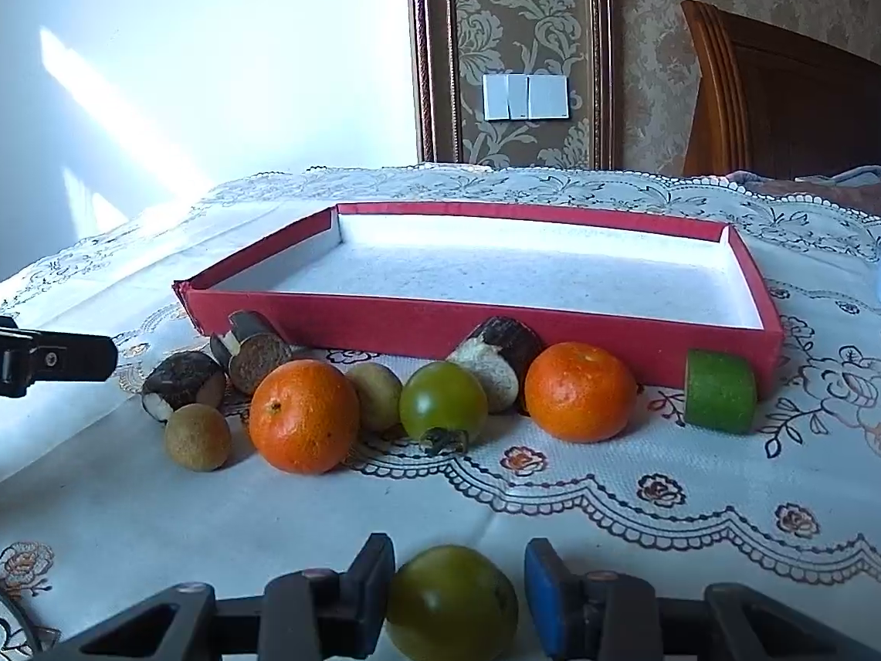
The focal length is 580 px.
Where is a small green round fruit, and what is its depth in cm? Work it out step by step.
Location: (377, 385)
Opposite edges: (369, 362), (388, 429)
Apparent span = √((388 − 369)² + (429 − 362)²) = 70 px
Actual span ≈ 2.8 cm
Depth = focal length × actual span / apparent span = 580 × 2.8 / 70 = 23.2 cm
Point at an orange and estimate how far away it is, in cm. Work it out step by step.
Location: (578, 392)
Opposite edges: (526, 376), (633, 411)
Apparent span = √((633 − 526)² + (411 − 376)²) = 113 px
Actual span ≈ 4.4 cm
Depth = focal length × actual span / apparent span = 580 × 4.4 / 113 = 22.6 cm
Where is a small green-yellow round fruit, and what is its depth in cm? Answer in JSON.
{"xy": [449, 601], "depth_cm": 11.8}
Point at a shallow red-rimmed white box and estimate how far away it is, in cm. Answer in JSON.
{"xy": [381, 277], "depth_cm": 38.8}
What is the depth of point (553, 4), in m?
0.895
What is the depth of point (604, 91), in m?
1.019
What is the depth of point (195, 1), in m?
0.754
